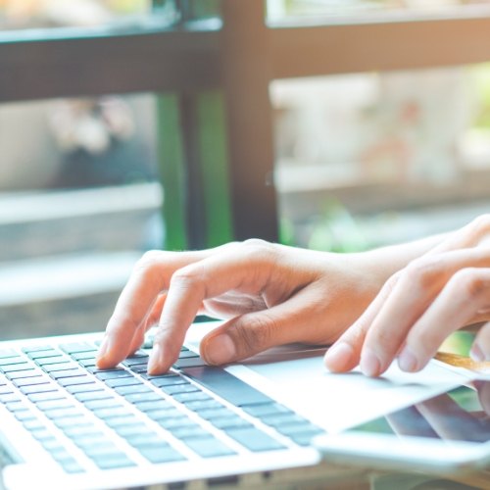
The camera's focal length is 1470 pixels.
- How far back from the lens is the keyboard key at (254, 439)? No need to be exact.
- I'd say 56 cm.
